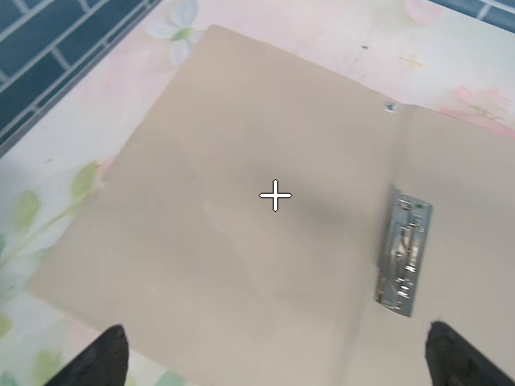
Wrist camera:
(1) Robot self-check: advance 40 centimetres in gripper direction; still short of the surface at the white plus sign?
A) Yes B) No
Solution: B
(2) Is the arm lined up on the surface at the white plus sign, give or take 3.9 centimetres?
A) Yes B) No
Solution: B
